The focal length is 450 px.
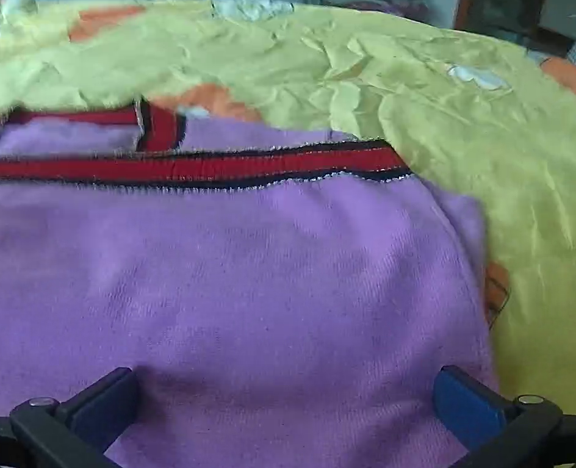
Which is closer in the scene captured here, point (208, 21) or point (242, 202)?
point (242, 202)

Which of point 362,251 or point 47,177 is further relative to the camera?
point 47,177

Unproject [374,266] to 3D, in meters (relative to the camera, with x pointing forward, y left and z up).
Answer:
(0.185, -0.036, -0.013)

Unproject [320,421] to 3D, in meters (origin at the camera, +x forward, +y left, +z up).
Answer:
(0.136, -0.010, -0.059)

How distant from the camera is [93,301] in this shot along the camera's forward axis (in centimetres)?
17.0

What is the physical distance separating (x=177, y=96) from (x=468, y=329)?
0.261 m

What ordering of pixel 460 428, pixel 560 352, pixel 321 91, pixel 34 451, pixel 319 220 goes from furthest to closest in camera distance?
pixel 321 91 > pixel 319 220 > pixel 560 352 > pixel 460 428 > pixel 34 451

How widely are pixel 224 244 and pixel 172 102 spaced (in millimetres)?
163

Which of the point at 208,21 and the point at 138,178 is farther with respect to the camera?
the point at 208,21

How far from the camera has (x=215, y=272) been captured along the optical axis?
7.26 inches

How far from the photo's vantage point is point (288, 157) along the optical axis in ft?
0.783

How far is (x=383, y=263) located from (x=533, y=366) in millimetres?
76

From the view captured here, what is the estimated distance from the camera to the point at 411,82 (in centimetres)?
35.8

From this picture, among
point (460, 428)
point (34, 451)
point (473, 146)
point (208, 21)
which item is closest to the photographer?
point (34, 451)

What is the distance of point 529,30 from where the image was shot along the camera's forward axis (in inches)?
123.77

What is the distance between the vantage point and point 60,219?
20.8cm

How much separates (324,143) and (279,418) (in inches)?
6.11

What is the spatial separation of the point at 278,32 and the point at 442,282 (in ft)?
1.215

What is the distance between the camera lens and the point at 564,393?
145mm

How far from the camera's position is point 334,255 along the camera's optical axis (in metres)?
0.190

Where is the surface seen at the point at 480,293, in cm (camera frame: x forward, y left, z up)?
(17.1, -7.7, -2.3)

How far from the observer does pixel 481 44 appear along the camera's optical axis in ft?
1.588

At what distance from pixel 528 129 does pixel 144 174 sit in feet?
0.909
